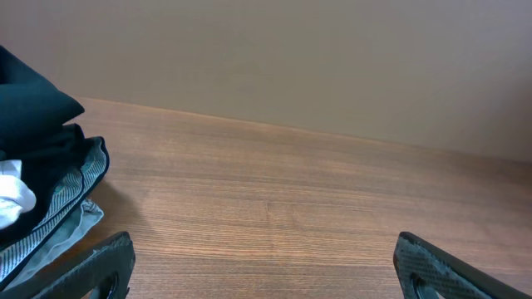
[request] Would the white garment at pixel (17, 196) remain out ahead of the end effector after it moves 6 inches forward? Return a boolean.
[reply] false
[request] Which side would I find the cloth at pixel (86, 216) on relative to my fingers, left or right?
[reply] left
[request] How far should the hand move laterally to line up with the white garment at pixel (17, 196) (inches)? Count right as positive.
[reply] -6.4
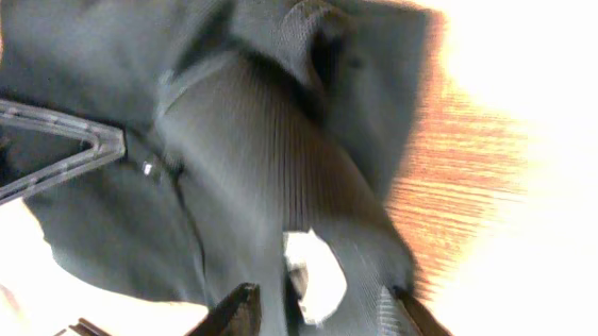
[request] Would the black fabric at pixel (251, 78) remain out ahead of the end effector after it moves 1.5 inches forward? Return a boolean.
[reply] true
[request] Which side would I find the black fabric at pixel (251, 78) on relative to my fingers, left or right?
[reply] left
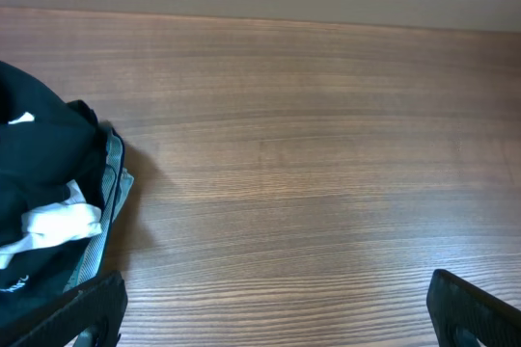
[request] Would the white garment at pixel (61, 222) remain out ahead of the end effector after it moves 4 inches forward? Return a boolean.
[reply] true
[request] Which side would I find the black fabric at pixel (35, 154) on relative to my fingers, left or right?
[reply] left
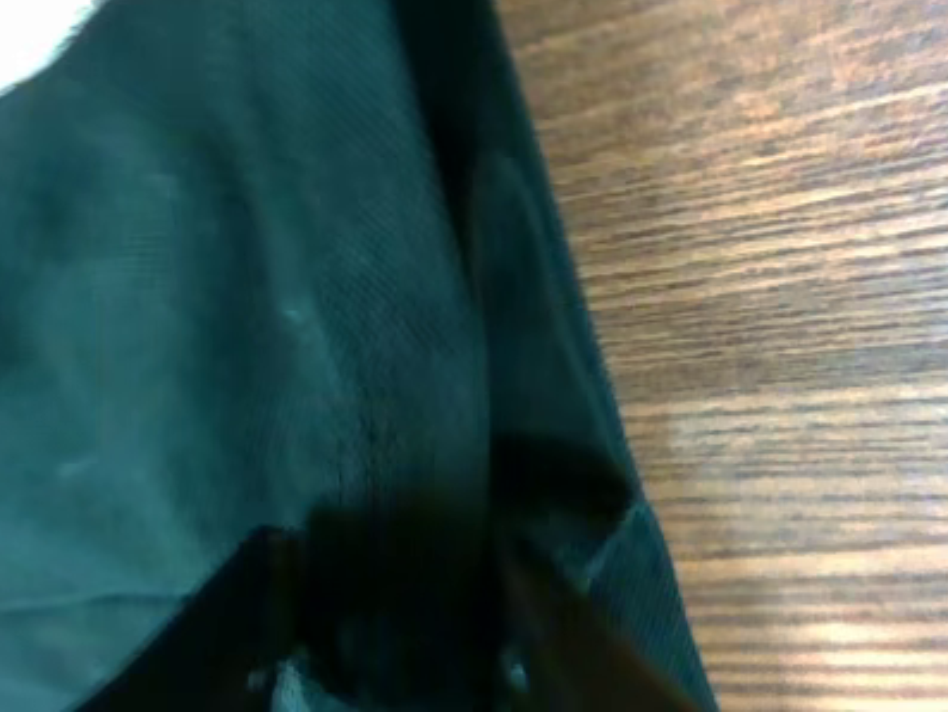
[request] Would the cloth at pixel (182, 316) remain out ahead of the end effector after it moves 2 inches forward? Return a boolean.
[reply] false
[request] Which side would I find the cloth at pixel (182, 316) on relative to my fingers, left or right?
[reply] left
